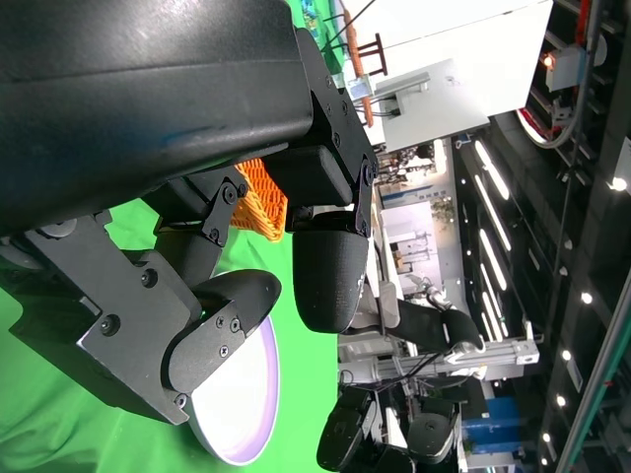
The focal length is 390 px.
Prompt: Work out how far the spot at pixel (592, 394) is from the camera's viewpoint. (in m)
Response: I'd estimate 4.047 meters.

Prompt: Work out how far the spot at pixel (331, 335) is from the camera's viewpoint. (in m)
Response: I'd estimate 0.827 meters.

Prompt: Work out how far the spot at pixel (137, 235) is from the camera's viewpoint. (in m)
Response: I'd estimate 0.308 meters.

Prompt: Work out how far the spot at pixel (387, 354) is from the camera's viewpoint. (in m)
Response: I'd estimate 2.653 meters.

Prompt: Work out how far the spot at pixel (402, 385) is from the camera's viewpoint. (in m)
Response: I'd estimate 2.696 meters.

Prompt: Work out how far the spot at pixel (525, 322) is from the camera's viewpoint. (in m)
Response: I'd estimate 5.203 meters.

